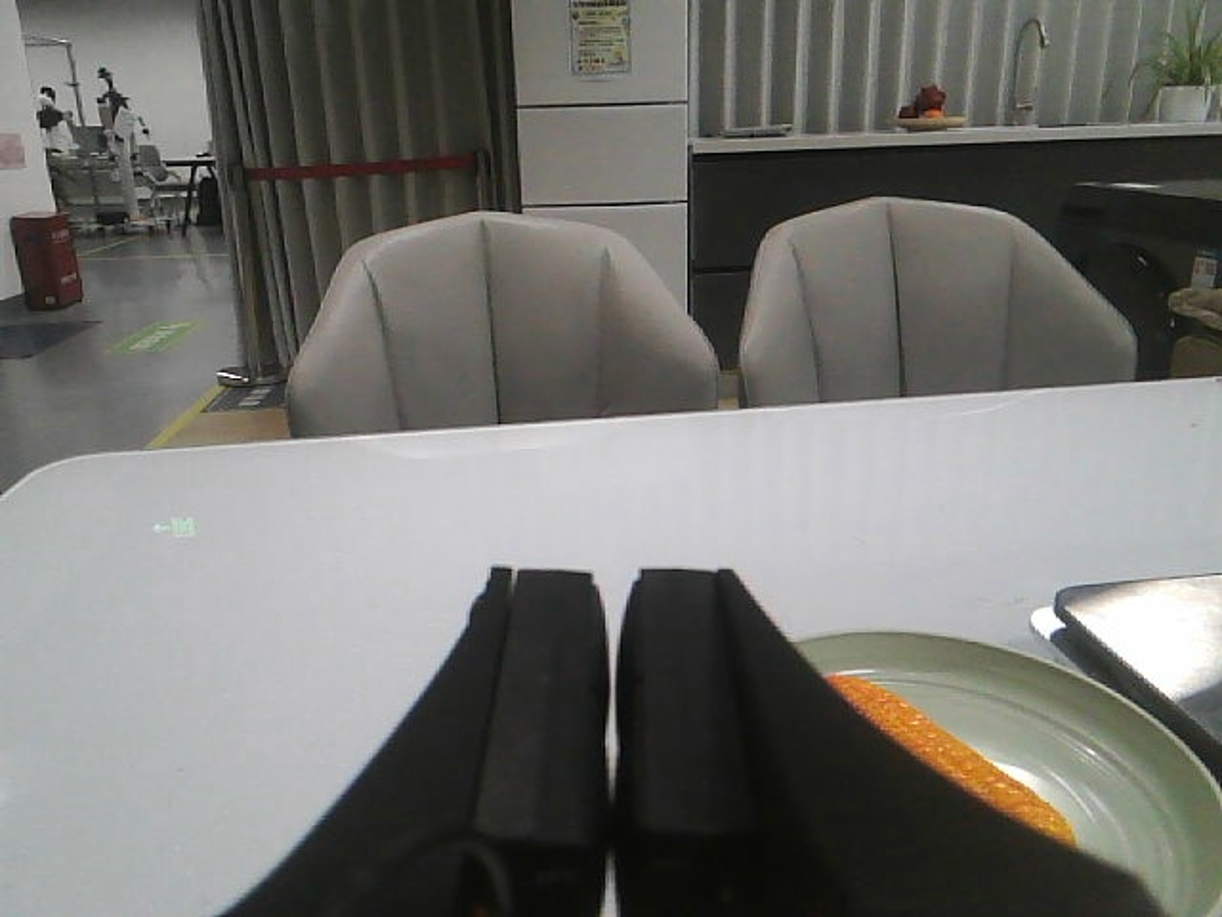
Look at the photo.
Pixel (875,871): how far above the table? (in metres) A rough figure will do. 0.23
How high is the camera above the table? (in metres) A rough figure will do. 0.28
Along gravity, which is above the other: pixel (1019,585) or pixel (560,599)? pixel (560,599)
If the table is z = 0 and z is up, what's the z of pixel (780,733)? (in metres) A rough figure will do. 0.23
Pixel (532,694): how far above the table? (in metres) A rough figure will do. 0.22
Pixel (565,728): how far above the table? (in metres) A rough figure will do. 0.22
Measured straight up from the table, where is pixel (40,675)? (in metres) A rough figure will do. 0.00
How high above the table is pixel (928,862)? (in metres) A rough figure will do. 0.23
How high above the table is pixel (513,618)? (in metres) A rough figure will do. 0.22
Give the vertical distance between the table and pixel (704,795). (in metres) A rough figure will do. 0.22
